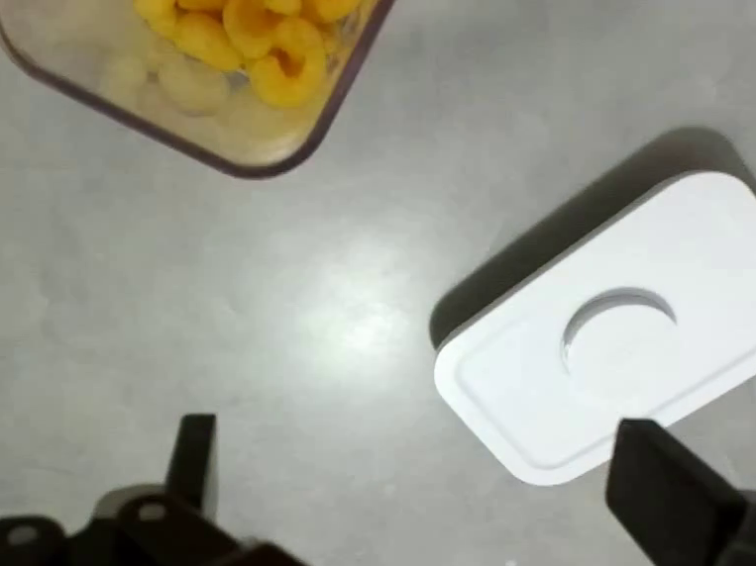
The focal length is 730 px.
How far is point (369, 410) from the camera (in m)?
0.415
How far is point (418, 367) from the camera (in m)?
0.400
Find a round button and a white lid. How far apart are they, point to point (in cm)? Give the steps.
Round button: at (620, 332), depth ≈ 34.8 cm
White lid: at (677, 303), depth ≈ 35.3 cm
Offset in the image plane ≈ 3.3 cm
Depth offset = 35.3 − 34.8 = 0.5 cm
Total distance = √(offset in the image plane² + depth offset²) = √(3.3² + 0.5²) = 3.3 cm
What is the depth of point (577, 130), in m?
0.338
